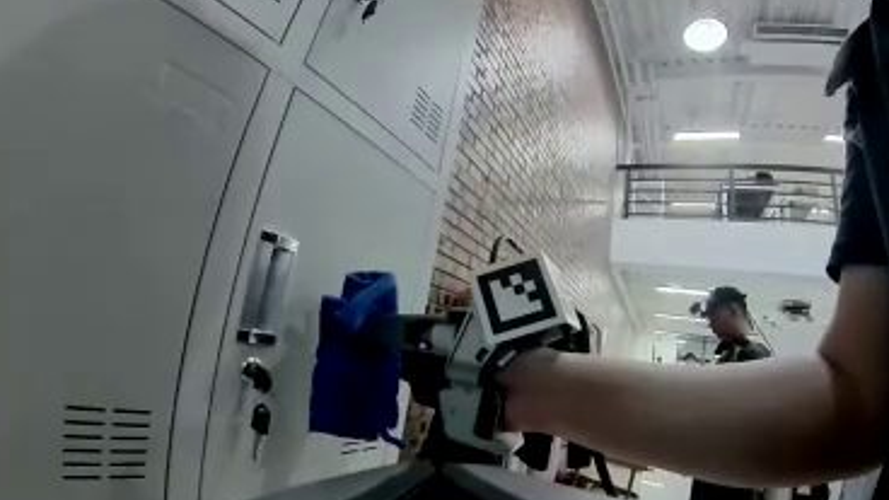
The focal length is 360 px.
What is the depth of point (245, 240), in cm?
30.0
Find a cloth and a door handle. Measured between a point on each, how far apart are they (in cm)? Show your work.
Cloth: at (353, 358), depth ~ 33.4 cm
Door handle: at (266, 286), depth ~ 32.2 cm
Difference across the image ~ 10.5 cm
Depth difference = 33.4 - 32.2 = 1.2 cm
Distance = sqrt(difference across the image**2 + depth difference**2) = sqrt(10.5**2 + 1.2**2) = 10.6 cm
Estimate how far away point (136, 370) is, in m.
0.229
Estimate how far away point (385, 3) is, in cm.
41.1
